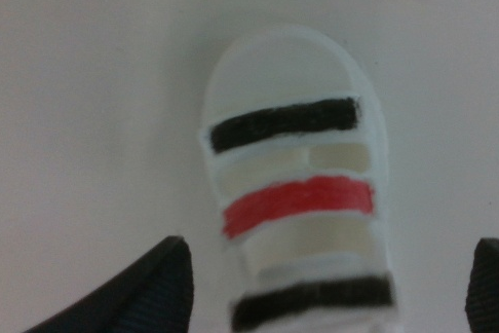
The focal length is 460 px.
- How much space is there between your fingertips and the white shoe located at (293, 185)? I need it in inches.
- 1.0 in
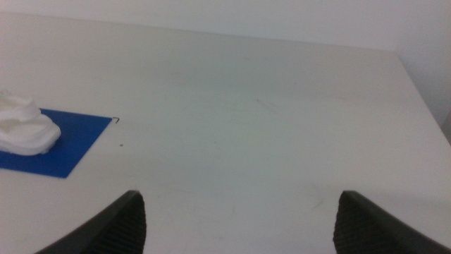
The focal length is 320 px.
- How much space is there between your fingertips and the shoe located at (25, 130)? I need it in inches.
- 11.3 in
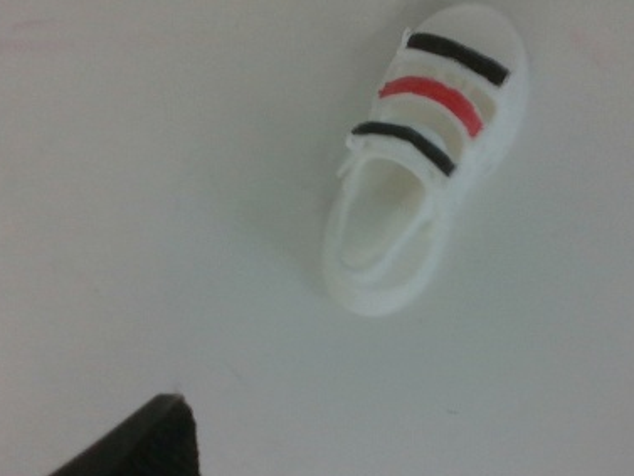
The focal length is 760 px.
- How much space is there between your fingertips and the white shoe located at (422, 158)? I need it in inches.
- 6.2 in
